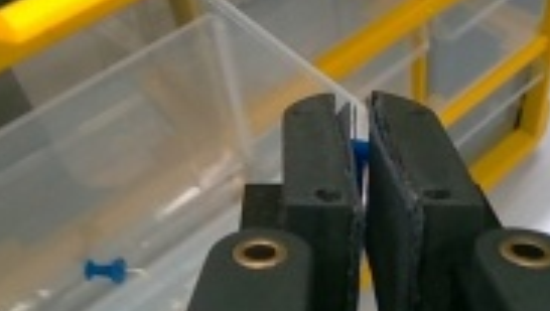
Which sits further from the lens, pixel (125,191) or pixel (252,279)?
I think pixel (125,191).

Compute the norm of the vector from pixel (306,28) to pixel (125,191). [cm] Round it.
About 11 cm apart.

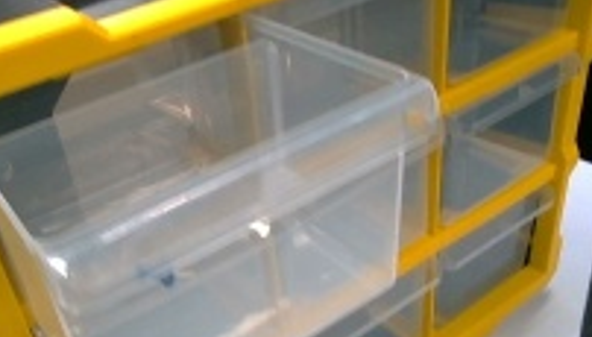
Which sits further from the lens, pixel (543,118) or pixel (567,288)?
I think pixel (567,288).

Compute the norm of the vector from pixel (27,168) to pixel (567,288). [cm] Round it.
About 46 cm apart.

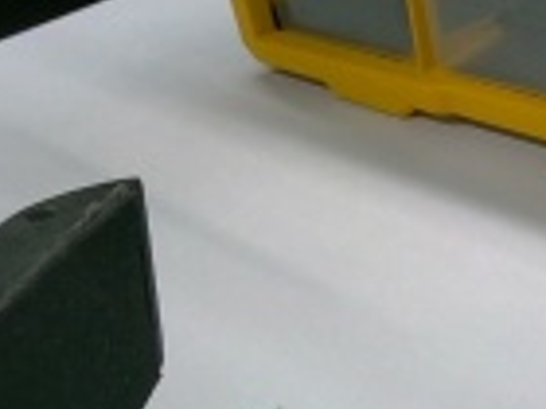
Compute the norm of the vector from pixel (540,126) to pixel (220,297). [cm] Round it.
About 15 cm apart.

